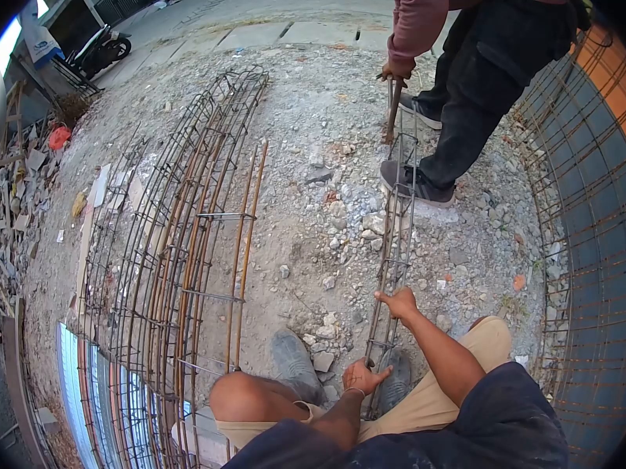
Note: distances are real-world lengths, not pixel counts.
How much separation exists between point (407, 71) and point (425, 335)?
659 millimetres

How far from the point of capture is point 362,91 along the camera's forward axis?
3.227ft

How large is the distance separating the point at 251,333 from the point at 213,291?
19.3 cm

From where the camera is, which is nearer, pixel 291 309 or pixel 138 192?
pixel 291 309

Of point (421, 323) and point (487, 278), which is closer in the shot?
point (421, 323)

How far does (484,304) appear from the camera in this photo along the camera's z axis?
0.612 meters

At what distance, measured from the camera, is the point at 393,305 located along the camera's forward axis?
19.66 inches

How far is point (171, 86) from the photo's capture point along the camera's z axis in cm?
117.2

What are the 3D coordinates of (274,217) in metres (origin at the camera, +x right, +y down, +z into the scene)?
(-0.132, -0.059, 0.819)

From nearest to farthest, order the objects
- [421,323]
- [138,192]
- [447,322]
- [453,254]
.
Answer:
[421,323] → [447,322] → [453,254] → [138,192]

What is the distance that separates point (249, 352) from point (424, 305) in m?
0.563

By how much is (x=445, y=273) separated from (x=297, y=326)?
1.605 ft

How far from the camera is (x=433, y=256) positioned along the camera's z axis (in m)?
0.697

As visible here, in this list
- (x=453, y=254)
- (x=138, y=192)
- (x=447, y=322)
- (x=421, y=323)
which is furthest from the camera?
(x=138, y=192)

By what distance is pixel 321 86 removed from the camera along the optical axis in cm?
100.8

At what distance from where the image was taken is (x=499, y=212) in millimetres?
682

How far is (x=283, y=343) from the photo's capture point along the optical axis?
2.012 ft

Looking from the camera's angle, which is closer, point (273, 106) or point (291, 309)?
point (291, 309)

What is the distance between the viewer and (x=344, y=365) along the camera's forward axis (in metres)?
0.632

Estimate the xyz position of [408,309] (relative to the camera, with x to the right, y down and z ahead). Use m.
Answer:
(0.203, 0.158, 0.463)

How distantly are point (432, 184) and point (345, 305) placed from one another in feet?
1.453

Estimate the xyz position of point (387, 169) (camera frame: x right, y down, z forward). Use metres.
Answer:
(0.238, -0.207, 0.723)

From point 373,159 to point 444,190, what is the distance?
0.294m
